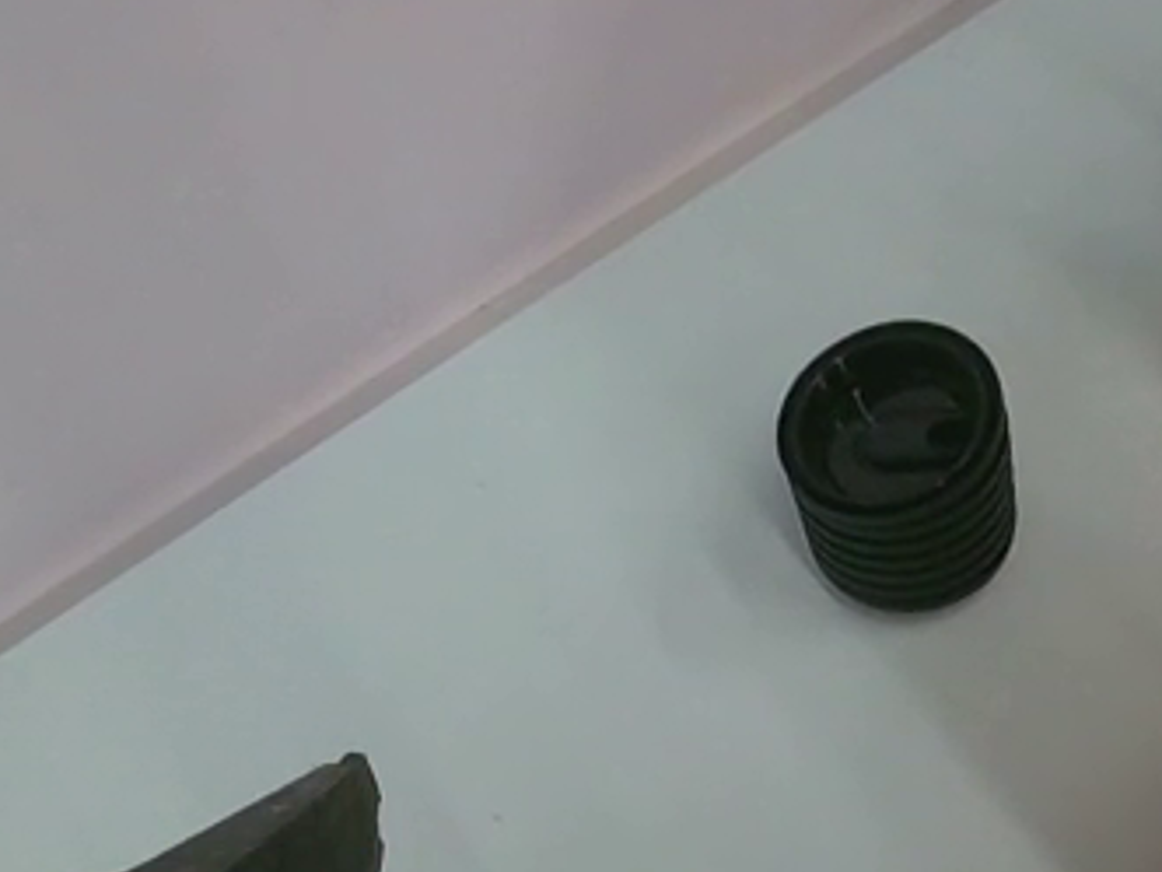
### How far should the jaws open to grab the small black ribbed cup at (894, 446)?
8.6 cm

